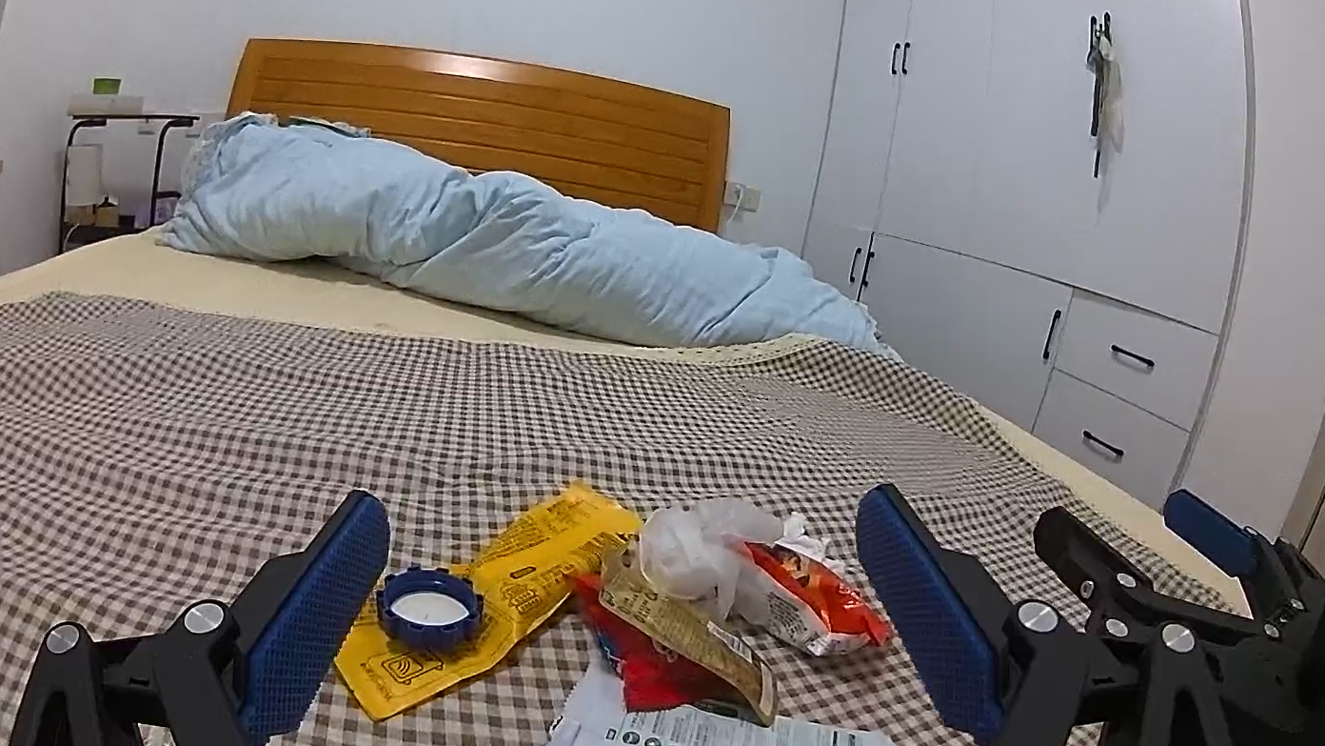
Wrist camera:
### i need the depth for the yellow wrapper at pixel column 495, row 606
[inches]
Around 10.8 inches.

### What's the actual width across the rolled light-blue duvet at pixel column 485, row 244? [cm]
Around 21.3 centimeters.

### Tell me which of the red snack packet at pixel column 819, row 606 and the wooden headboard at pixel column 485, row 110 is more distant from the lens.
The wooden headboard.

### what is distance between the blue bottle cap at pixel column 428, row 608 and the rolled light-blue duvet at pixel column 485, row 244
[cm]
Around 72.2 centimeters.

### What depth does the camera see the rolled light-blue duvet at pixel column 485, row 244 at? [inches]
Around 35.8 inches.

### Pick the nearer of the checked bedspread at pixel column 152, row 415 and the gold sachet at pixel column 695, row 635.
The gold sachet.

